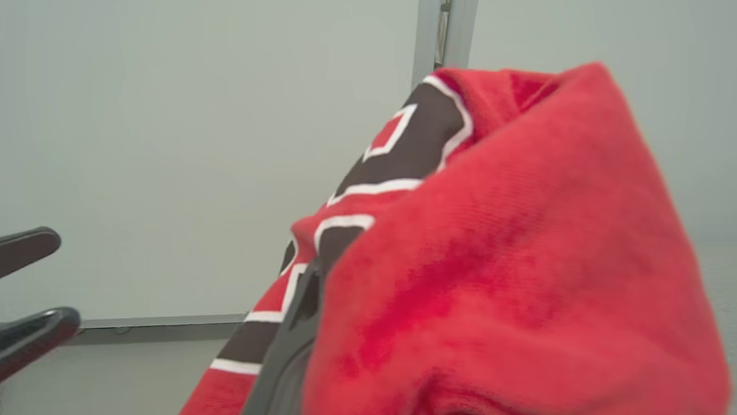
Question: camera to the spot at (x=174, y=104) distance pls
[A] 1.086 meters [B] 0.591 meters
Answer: [B]

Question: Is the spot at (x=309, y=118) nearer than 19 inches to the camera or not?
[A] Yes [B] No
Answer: [B]

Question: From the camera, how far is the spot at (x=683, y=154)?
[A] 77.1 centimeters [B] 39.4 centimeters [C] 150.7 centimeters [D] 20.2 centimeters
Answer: [A]

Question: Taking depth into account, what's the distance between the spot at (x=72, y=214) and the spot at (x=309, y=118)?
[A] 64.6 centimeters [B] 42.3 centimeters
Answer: [B]

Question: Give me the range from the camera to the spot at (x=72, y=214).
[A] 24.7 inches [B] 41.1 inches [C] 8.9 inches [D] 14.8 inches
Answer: [A]

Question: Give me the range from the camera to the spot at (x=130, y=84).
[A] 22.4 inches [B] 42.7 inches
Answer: [A]

